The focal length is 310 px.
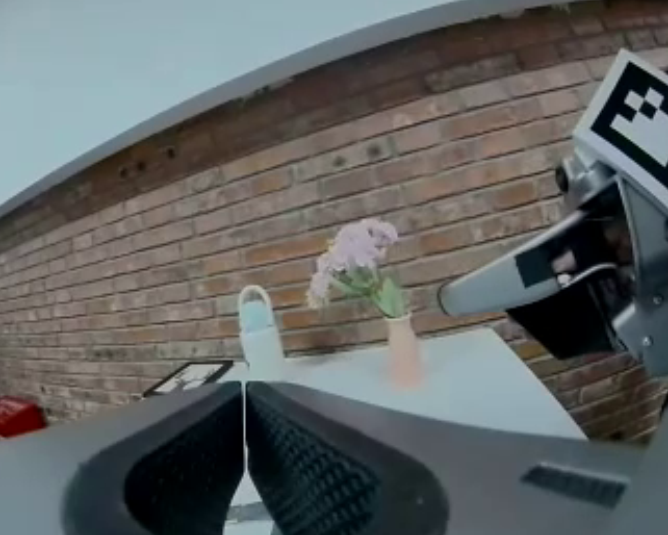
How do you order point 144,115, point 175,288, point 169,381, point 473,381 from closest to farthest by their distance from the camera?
point 473,381, point 144,115, point 169,381, point 175,288

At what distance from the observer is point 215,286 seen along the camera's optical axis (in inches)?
32.28

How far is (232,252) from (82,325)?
0.707 meters

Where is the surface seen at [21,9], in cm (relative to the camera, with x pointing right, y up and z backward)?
(-118.3, 103.9, -58.1)

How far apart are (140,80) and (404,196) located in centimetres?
72.4

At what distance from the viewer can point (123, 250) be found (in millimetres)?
840

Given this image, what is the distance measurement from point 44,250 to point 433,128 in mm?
1395

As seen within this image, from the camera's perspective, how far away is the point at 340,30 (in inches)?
21.56

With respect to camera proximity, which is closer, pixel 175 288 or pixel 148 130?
pixel 148 130

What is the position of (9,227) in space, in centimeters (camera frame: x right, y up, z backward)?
(-140.3, 13.5, -89.8)

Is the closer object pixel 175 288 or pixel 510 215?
pixel 510 215

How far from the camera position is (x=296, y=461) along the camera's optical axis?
0.086m

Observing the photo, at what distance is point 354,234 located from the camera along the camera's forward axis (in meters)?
0.548

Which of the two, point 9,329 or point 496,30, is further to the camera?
point 9,329

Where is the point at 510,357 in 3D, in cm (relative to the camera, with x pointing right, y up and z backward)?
(33.5, -16.9, -58.3)

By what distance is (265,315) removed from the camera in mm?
645

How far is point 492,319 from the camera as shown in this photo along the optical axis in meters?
0.747

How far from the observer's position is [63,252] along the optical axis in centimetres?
87.5

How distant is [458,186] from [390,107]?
24.0cm

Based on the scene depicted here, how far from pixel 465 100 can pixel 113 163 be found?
3.345 ft

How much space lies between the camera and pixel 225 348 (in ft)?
2.774

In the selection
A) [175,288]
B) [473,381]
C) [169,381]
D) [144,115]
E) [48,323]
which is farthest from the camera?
[48,323]

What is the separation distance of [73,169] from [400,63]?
100.4cm
